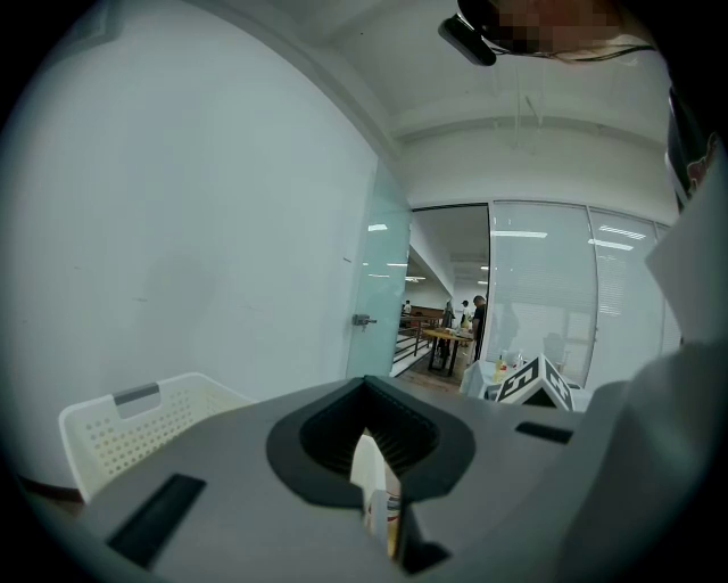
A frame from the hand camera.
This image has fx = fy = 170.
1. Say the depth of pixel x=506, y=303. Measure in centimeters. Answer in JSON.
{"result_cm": 136.9}
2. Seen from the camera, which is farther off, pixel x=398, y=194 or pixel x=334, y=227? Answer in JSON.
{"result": "pixel x=398, y=194"}
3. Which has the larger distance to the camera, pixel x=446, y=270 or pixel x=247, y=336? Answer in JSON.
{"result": "pixel x=446, y=270"}
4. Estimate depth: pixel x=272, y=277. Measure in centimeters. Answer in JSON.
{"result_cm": 78.0}
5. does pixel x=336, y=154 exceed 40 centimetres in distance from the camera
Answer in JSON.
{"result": true}
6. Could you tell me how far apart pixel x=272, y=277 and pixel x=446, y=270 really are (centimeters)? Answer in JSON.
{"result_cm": 347.4}
